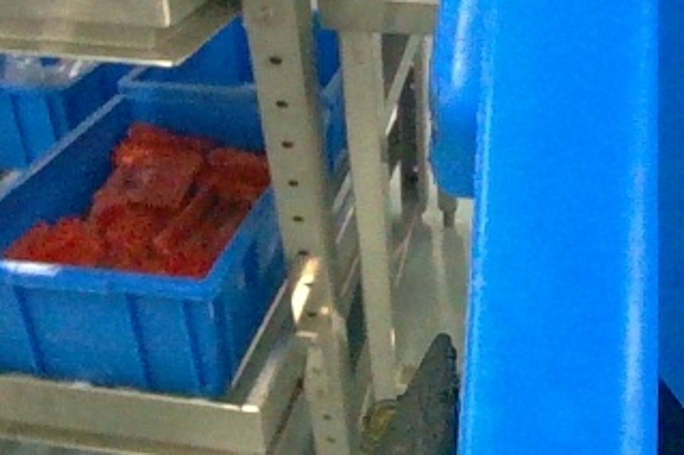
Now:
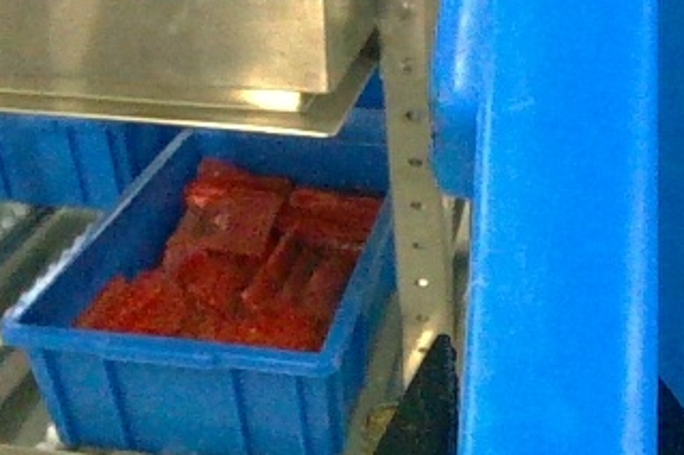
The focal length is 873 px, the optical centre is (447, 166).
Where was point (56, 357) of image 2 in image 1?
out of view
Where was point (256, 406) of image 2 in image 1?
[150, 329]
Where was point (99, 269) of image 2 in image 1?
[24, 212]
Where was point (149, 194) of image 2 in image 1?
[76, 150]
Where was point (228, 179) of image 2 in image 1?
[154, 141]
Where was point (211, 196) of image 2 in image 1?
[137, 156]
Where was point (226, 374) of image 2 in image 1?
[122, 298]
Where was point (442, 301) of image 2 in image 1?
[317, 235]
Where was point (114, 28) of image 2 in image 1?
out of view
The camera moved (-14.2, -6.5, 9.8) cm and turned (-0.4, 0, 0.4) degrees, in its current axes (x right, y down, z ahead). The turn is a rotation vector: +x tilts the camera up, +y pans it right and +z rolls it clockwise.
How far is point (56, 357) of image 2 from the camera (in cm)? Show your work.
Match in image 1: out of view, so can't triangulate
Depth by eye ≈ 89.9 cm
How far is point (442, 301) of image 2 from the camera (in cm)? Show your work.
Match in image 1: (317, 235)
Lens distortion: small
With the camera's turn undone = (317, 235) rotated by (0.4, 0, -0.4) degrees = (318, 230)
Disparity in x = 318 − 442 = -124 px
Pixels from centre = 318 − 447 = -129 px
Depth = (focal length × move right − pixels from centre × move ahead) ÷ disparity = (873 × (-14.2) − (-129) × 9.8) ÷ (-124) = (-12396.6 − (-1264.2)) ÷ (-124) = -11132.4 ÷ (-124) = 89.8 cm
